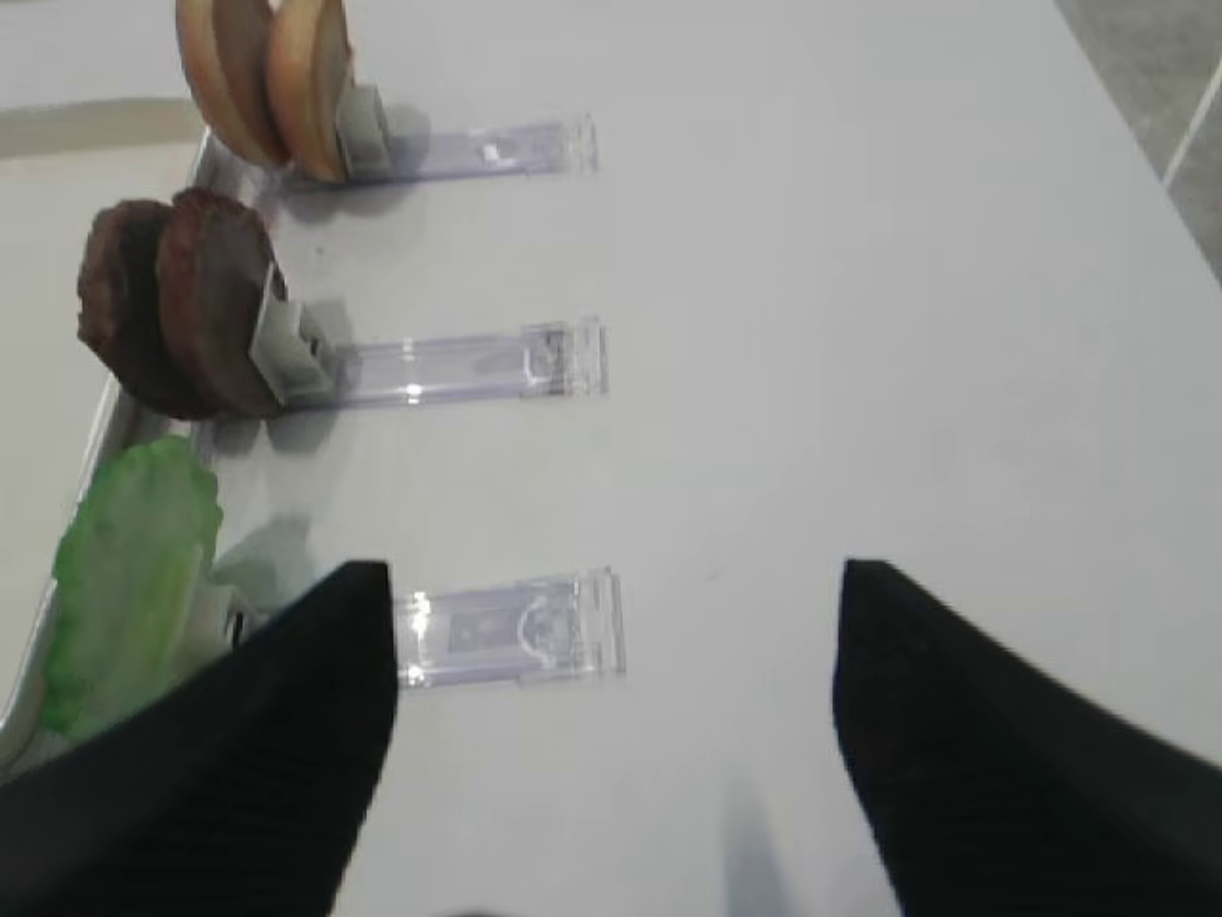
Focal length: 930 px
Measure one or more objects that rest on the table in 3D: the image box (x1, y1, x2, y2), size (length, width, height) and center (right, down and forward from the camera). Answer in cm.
- clear plastic holder: [250, 266, 609, 411], [13.9, 3.7, 4.2], [-7.3, -5.1, 39.3] cm

